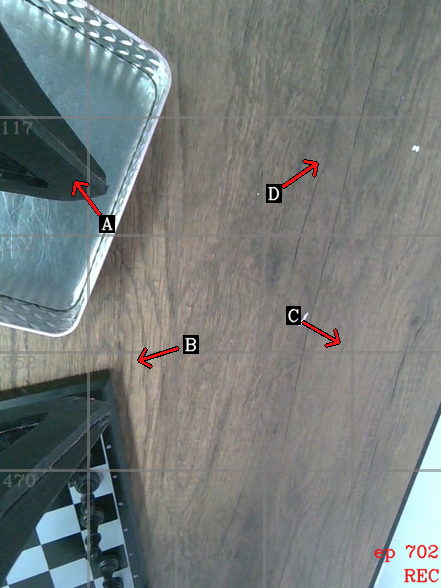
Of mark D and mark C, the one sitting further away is mark C.
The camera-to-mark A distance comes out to 3.2 inches.
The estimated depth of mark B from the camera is 11.6 inches.
